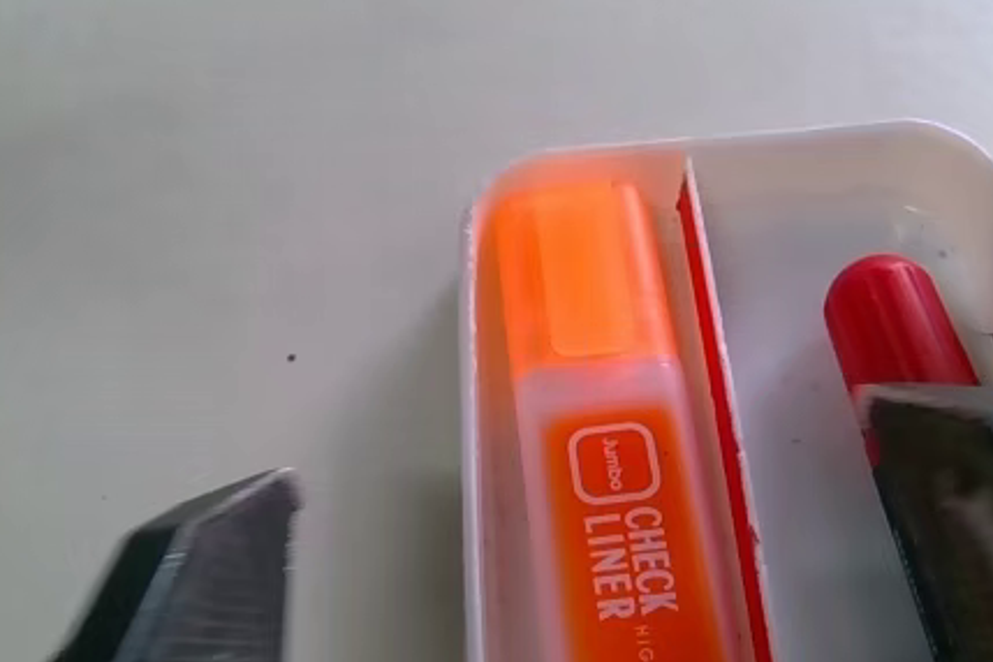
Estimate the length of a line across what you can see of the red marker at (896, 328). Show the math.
Real size: about 1.7 cm
Edges: (834, 351), (945, 312)
Size in the image = sqrt((945 - 834)^2 + (351 - 312)^2) = 118 px
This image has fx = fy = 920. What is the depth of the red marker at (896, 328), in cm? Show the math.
Depth = focal length * real size / size in the image = 920 * 1.7 / 118 = 13.3 cm
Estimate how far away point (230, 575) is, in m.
0.08
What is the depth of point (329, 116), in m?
0.18
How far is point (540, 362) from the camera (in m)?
0.13
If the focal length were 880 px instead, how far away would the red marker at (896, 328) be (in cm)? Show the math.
Depth = focal length * real size / size in the image = 880 * 1.7 / 118 = 12.7 cm
